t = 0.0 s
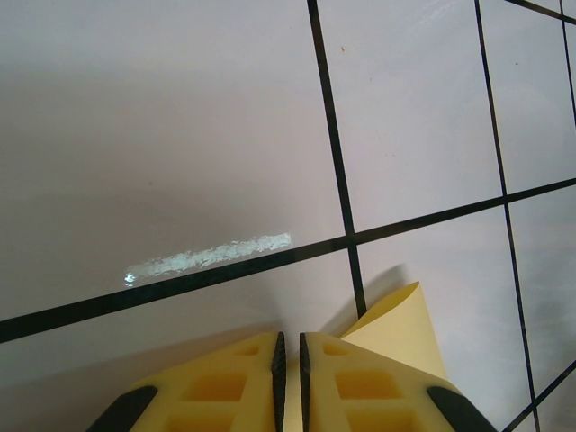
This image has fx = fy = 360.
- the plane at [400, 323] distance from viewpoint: 12cm
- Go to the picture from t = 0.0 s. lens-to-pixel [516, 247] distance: 17cm
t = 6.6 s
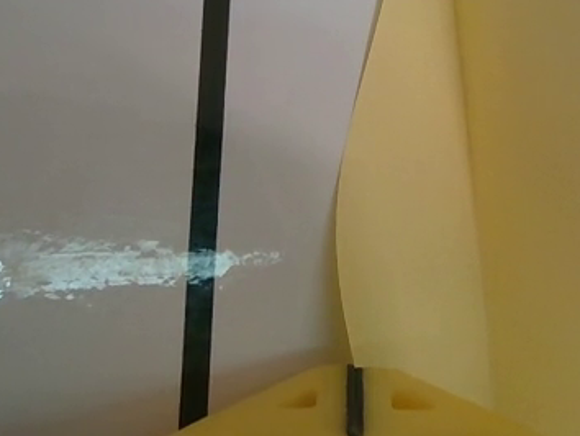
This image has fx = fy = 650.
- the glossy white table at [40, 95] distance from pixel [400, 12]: 6cm
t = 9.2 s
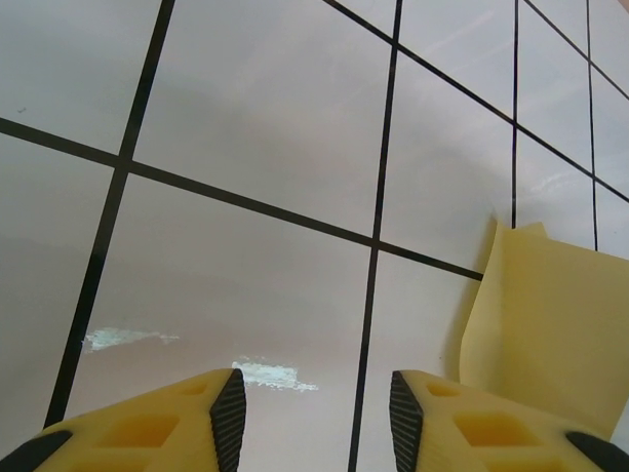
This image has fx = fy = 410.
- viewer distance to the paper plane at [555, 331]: 20cm
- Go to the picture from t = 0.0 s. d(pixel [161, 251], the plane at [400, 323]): 8cm
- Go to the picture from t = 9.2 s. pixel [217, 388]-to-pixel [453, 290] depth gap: 11cm
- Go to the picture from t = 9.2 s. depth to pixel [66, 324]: 11cm
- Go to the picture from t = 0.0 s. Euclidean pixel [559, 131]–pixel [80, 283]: 25cm
